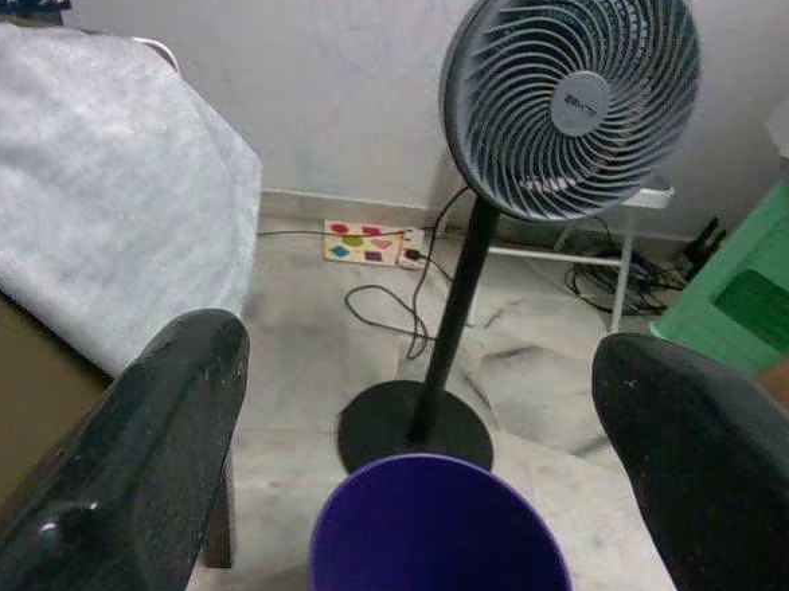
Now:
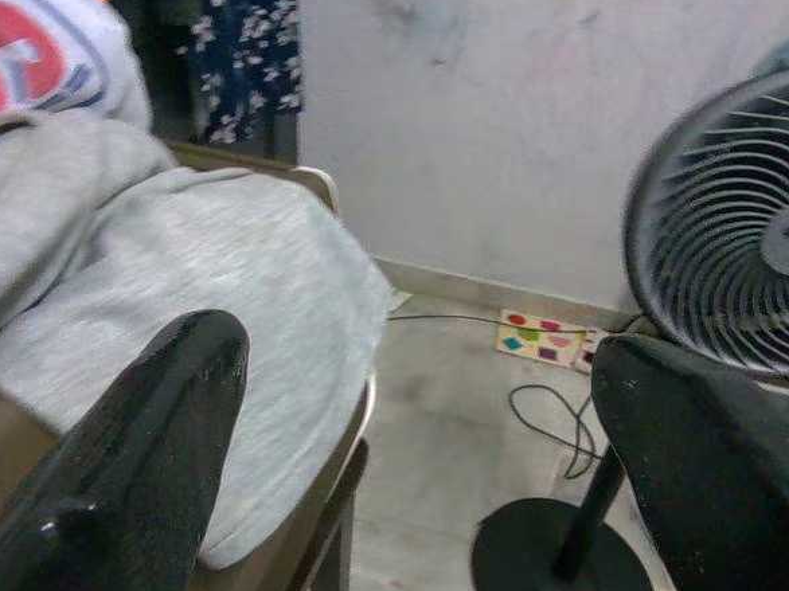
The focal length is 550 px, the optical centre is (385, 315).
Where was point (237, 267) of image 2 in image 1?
[123, 118]
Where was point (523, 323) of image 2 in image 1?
[346, 230]
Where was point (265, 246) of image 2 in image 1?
[144, 99]
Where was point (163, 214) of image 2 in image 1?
[25, 58]
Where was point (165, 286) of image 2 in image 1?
[58, 131]
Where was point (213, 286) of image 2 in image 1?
[106, 134]
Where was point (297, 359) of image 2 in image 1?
[198, 212]
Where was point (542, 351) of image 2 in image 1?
[367, 254]
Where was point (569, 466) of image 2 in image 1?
[408, 351]
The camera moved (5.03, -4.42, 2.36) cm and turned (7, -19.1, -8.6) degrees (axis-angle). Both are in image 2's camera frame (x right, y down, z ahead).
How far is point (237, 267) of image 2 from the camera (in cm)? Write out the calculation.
In image 1: (123, 118)
Lens distortion: small
Without the rotation = (123, 118) rotated by (-7, 19.1, 8.6) degrees = (351, 185)
Shift in x = 351 - 237 = 114 px
Pixels from centre = 351 - 385 = -34 px
Depth = (focal length × move right - pixels from centre × move ahead) / shift = (550 × 5.03 - (-34) × 2.36) / 114 = (2766.5 - (-80.24)) / 114 = 2846.74 / 114 = 25.0 cm
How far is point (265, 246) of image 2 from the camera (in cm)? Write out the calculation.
In image 1: (144, 99)
Lens distortion: small
Without the rotation = (144, 99) rotated by (-7, 19.1, 8.6) degrees = (371, 169)
Shift in x = 371 - 265 = 106 px
Pixels from centre = 371 - 385 = -14 px
Depth = (focal length × move right - pixels from centre × move ahead) / shift = (550 × 5.03 - (-14) × 2.36) / 106 = (2766.5 - (-33.04)) / 106 = 2799.54 / 106 = 26.4 cm
